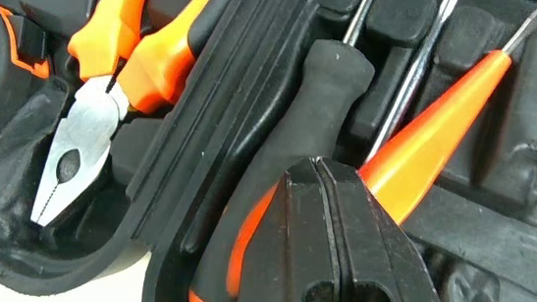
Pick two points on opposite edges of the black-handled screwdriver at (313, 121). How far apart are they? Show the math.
Physical span ≈ 1.6 cm
Edge pixels: (288, 108), (337, 135)
Span in the image = √((337 - 288)² + (135 - 108)²) = 56 px
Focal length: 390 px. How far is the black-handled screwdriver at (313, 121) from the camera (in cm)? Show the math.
Depth = focal length · physical span / span in the image = 390 · 1.6 / 56 = 11.1 cm
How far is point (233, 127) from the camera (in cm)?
11.1
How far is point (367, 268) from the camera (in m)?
0.060
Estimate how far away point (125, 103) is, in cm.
12.2
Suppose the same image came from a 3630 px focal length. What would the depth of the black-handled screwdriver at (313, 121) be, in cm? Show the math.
Depth = focal length · physical span / span in the image = 3630 · 1.6 / 56 = 103.7 cm
